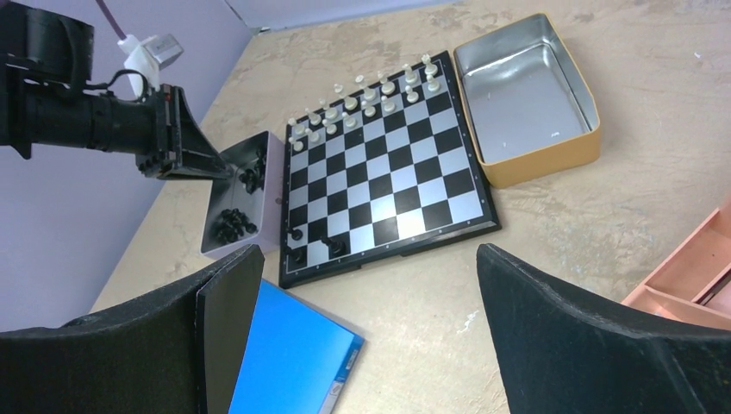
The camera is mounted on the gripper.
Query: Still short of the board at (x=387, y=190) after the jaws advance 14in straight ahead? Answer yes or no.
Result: No
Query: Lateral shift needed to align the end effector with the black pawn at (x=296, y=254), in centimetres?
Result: 9.7cm to the left
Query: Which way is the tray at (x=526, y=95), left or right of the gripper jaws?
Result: Right
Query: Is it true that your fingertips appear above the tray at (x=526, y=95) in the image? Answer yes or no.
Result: No
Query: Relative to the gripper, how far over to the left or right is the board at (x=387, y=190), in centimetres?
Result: 2.0cm to the right
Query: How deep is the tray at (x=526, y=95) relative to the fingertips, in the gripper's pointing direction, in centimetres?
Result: 30.8cm
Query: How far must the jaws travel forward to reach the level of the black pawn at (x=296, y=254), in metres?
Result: 0.179m
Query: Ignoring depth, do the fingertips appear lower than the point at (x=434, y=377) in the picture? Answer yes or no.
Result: No
